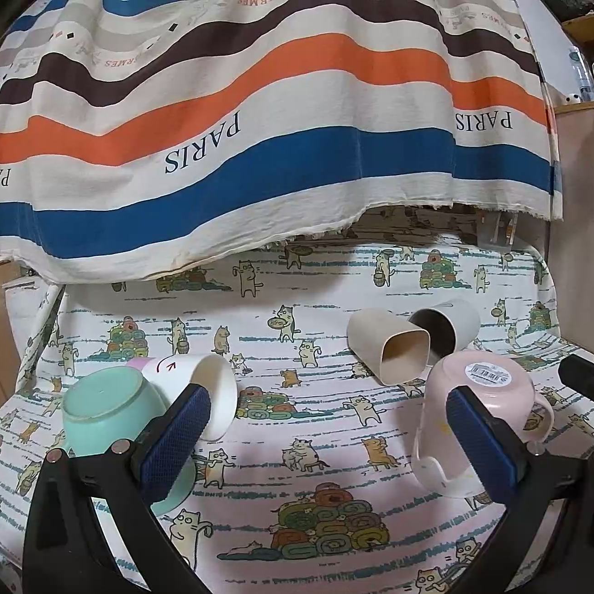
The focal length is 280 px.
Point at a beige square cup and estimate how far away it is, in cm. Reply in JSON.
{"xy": [377, 349], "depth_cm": 31.6}
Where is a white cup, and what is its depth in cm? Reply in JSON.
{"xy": [445, 339], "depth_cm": 40.2}
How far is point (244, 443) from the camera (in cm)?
22.5
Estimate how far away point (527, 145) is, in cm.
34.1
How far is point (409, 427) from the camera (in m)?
0.248
